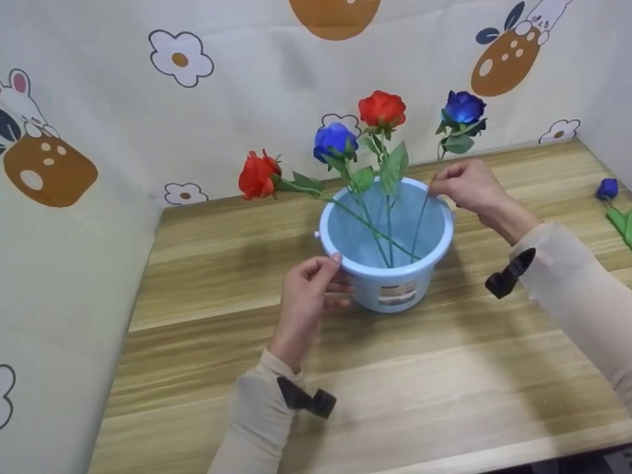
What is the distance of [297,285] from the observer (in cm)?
44.3

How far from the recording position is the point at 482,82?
599mm

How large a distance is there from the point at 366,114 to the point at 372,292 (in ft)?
0.938

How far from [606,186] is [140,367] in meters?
0.910

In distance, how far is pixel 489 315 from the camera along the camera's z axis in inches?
20.97

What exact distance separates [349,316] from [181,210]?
47.5 centimetres

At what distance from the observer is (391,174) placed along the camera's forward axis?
0.528m

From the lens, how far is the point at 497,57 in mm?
566

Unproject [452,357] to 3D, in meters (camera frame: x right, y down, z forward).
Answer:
(0.210, 0.185, 0.508)

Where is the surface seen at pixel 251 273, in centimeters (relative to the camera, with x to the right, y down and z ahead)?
(-12.1, 7.0, 68.0)

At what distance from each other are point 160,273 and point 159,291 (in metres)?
0.040

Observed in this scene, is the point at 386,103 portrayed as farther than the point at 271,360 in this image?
Yes

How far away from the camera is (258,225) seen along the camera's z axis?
29.61 inches

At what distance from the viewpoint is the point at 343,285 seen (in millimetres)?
488

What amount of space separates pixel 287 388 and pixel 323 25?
0.501m

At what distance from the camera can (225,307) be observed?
25.29 inches

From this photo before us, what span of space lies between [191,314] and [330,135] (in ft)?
1.311

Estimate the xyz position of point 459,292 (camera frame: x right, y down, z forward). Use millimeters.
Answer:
(249, 96, 569)

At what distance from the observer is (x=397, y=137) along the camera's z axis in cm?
68.1

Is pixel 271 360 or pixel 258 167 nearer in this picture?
pixel 271 360
